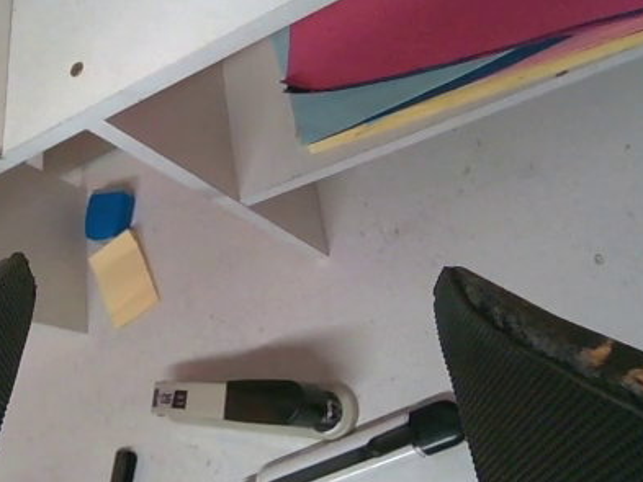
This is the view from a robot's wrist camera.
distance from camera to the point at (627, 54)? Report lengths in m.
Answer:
From the viewpoint of this photo, the point at (627, 54) is 0.309 m away.
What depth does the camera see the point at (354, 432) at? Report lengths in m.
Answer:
Looking through the camera, the point at (354, 432) is about 0.435 m away.
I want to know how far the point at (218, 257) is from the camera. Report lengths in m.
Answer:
The distance between the lens and the point at (218, 257) is 0.530 m.
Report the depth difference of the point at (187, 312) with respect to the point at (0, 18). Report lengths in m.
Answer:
Compared with the point at (0, 18), the point at (187, 312) is farther from the lens by 0.214 m.
